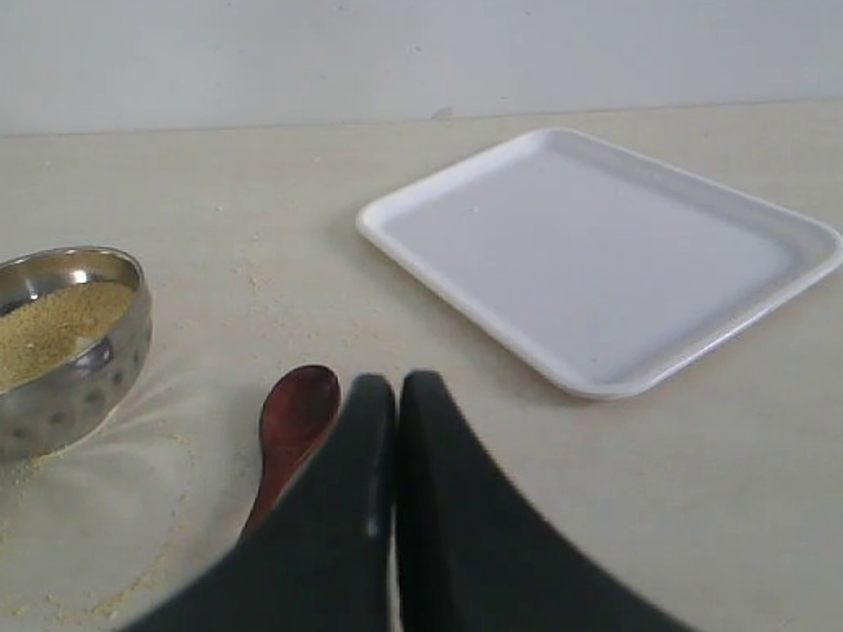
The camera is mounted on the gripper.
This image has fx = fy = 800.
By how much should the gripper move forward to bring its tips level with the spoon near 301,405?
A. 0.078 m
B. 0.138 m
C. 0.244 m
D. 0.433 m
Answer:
C.
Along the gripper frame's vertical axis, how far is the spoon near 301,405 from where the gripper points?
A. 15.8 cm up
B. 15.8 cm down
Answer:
B.
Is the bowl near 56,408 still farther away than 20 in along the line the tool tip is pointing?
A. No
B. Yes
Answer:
A.
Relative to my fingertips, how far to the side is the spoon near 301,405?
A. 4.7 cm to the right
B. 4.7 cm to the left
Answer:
B.
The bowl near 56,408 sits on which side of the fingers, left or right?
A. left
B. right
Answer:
A.
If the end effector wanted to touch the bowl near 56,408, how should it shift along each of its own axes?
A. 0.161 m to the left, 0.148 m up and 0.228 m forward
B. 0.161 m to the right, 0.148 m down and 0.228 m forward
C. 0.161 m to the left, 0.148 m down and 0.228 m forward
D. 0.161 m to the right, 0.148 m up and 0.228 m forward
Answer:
C.
